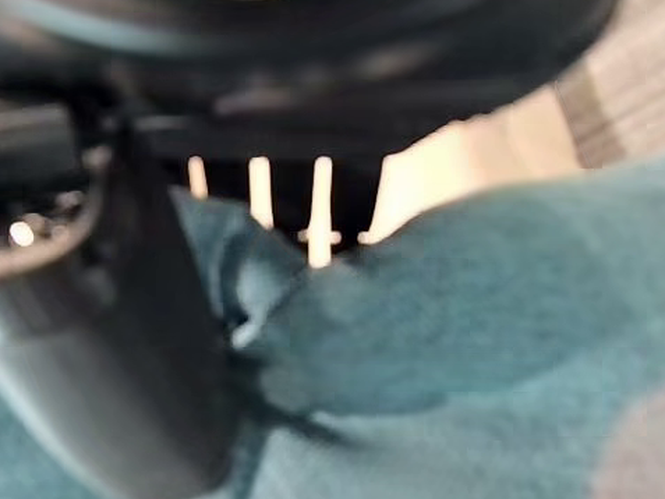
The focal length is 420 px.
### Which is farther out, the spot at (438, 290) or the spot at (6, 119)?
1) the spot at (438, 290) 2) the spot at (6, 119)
1

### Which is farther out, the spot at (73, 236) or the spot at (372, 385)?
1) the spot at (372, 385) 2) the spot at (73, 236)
1

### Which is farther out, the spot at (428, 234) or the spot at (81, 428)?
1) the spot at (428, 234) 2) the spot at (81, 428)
1

